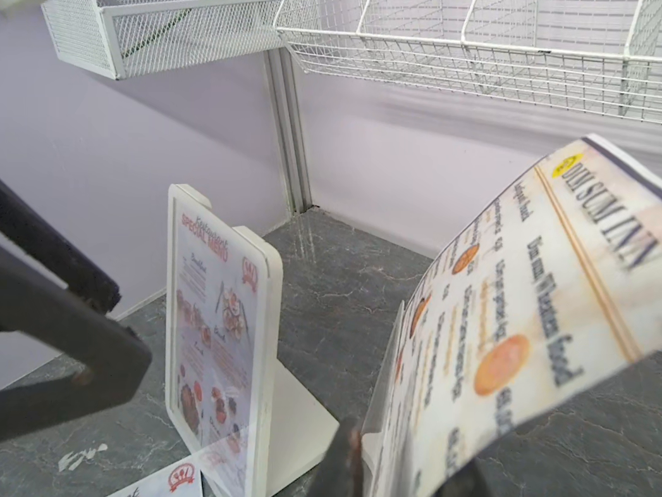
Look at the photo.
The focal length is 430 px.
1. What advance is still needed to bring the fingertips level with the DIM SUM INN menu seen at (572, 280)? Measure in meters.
0.008 meters ahead.
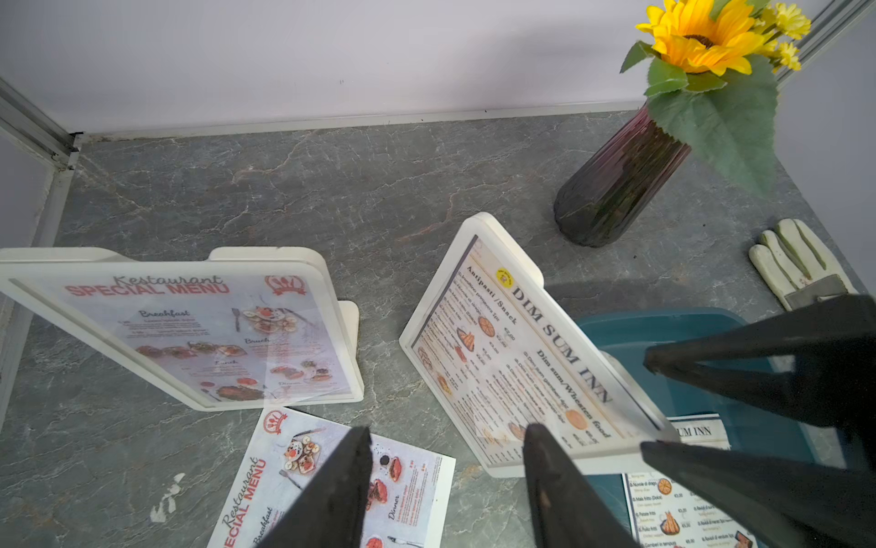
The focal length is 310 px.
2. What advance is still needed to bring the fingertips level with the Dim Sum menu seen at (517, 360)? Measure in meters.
0.096 meters ahead.
